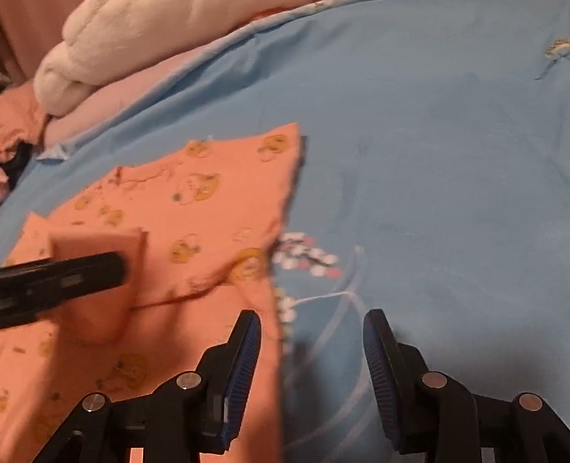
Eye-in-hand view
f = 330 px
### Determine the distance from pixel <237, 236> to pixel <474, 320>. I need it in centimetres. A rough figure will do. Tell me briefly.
Estimated: 15 centimetres.

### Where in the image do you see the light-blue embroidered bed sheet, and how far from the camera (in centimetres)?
<477, 188>, 18 centimetres

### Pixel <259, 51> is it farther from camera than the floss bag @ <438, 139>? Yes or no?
I can't answer that: there isn't a floss bag in the photo.

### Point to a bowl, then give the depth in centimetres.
This image doesn't seem to have a bowl in it.

